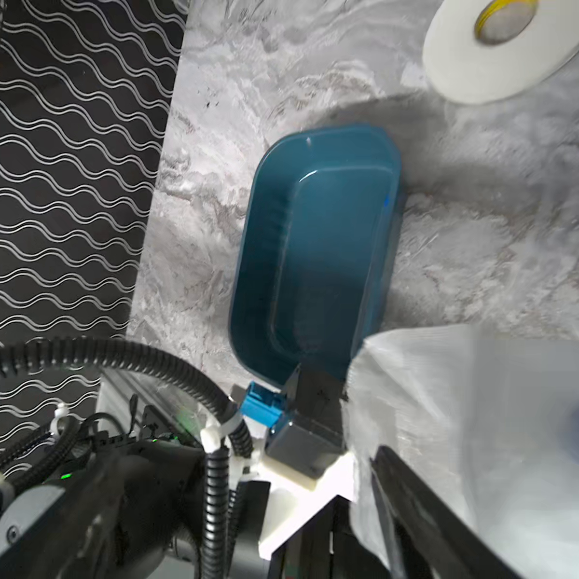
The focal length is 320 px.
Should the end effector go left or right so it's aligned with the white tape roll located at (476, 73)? Right!
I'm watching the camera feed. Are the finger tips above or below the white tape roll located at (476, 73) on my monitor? Below.
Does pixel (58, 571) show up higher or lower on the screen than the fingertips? Lower.
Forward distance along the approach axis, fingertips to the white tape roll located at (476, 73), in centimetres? Approximately 26.7 centimetres.
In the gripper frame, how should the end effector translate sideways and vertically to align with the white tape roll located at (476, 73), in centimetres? Right 19.6 centimetres, then up 11.5 centimetres.
